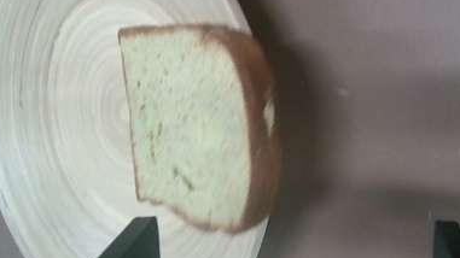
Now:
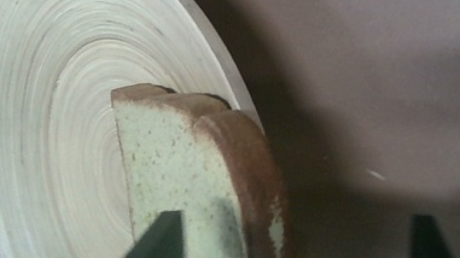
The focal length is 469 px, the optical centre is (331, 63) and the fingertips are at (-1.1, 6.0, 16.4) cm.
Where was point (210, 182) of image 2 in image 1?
[217, 80]
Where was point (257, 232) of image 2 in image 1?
[255, 112]
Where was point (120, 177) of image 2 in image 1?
[118, 111]
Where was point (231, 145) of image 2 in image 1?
[236, 47]
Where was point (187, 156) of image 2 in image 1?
[196, 64]
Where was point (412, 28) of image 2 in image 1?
out of view
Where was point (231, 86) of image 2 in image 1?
[232, 11]
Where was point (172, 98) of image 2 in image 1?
[180, 25]
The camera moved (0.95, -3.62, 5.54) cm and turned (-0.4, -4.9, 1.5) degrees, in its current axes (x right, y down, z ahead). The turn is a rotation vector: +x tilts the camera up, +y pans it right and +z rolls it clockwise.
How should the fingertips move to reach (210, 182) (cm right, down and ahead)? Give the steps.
Match in image 1: (217, 80)
Lens distortion: small
Without the rotation = (217, 80) rotated by (0.4, 4.9, -1.5) degrees = (259, 79)
Shift in y = 79 - 182 = -103 px
Pixels from centre = 79 - 63 = 16 px
Depth = (focal length × move down - pixels from centre × move ahead) / shift = (469 × (-3.62) - 16 × 5.54) / (-103) = (-1697.78 - 88.64) / (-103) = -1786.42 / (-103) = 17.3 cm
Right of the camera = (x - centre x) × depth / focal length = (210 - 331) × 17.3 / 469 = -4.5 cm
Down from the camera = (y - centre y) × depth / focal length = (182 - 63) × 17.3 / 469 = 4.4 cm
From the fingertips = (right, down, depth) - fingertips = (-4.5, 4.4, 17.3) - (-1.1, 6.0, 16.4) = (-3.4, -1.6, 0.9) cm
Between the fingers? maybe
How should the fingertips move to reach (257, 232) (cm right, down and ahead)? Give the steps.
Match in image 1: (255, 112)
Lens distortion: small
Without the rotation = (255, 112) rotated by (0.4, 4.9, -1.5) degrees = (297, 110)
Shift in y = 110 - 232 = -122 px
Pixels from centre = 110 - 63 = 47 px
Depth = (focal length × move down - pixels from centre × move ahead) / shift = (469 × (-3.62) - 47 × 5.54) / (-122) = (-1697.78 - 260.38) / (-122) = -1958.16 / (-122) = 16.1 cm
Right of the camera = (x - centre x) × depth / focal length = (257 - 331) × 16.1 / 469 = -2.5 cm
Down from the camera = (y - centre y) × depth / focal length = (232 - 63) × 16.1 / 469 = 5.8 cm
From the fingertips = (right, down, depth) - fingertips = (-2.5, 5.8, 16.1) - (-1.1, 6.0, 16.4) = (-1.4, -0.2, -0.3) cm
Between the fingers? yes
